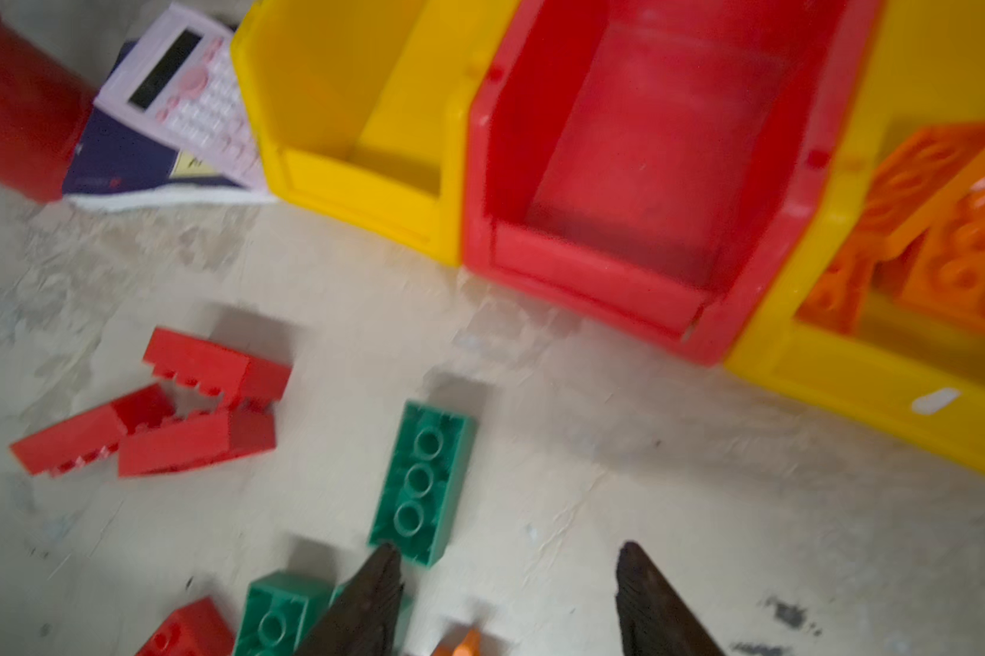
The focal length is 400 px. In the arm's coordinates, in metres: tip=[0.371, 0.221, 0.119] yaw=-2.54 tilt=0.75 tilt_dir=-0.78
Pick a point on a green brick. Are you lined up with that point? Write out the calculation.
Green brick: at (421, 484)
Going straight down, the gripper lands at: (542, 520)
Gap right in the image ≈ -0.056 m
Gap up in the image ≈ 0.016 m
Image right, in the arm's axes = (cos(yaw), sin(yaw)) = (cos(-2.54), sin(-2.54)) = (-0.824, -0.566)
Image up, in the arm's axes = (-sin(yaw), cos(yaw)) = (0.566, -0.824)
Move = gap right × image right + gap up × image up = -0.056 × (-0.824, -0.566) + 0.016 × (0.566, -0.824) = (0.055, 0.019) m
New position = tip + move = (0.371, 0.221) + (0.055, 0.019) = (0.426, 0.240) m
Distance to move = √(0.055² + 0.019²) = 0.058 m
Lined up (within 0.02 m)? 0.058 ≥ 0.02, so no
